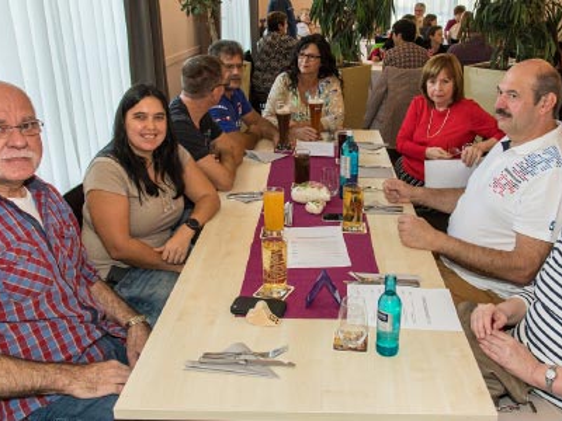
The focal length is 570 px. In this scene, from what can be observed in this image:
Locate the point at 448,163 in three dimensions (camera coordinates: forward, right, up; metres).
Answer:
(2.84, 0.85, 0.24)

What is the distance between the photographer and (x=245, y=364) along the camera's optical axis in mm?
1335

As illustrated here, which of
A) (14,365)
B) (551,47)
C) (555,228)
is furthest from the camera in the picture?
(551,47)

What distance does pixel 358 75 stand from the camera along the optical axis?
539cm

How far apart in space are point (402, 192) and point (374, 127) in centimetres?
248

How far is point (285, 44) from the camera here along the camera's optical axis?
562 centimetres

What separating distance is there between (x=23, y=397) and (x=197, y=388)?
0.59 meters

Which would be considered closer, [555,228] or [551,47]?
[555,228]

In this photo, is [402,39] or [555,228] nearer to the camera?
[555,228]

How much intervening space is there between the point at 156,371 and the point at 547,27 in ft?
15.3

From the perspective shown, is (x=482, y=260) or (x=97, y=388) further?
(x=482, y=260)

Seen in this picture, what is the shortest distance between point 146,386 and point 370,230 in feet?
3.50

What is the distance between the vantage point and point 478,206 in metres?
2.18

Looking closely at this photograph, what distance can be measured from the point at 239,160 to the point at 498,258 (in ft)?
4.78

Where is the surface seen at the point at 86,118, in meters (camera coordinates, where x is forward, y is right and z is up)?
(3.58, -1.19, 0.57)

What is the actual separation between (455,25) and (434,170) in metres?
6.60

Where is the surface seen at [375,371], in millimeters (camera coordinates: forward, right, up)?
(1305, 219, -371)

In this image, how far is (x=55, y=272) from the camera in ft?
5.56

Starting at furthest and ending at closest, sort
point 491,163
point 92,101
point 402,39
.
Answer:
1. point 402,39
2. point 92,101
3. point 491,163

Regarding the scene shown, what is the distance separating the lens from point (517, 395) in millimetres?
1487

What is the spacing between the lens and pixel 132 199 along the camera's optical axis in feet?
7.27

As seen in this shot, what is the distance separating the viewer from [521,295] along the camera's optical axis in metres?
1.78

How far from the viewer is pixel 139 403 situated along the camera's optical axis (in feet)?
4.06
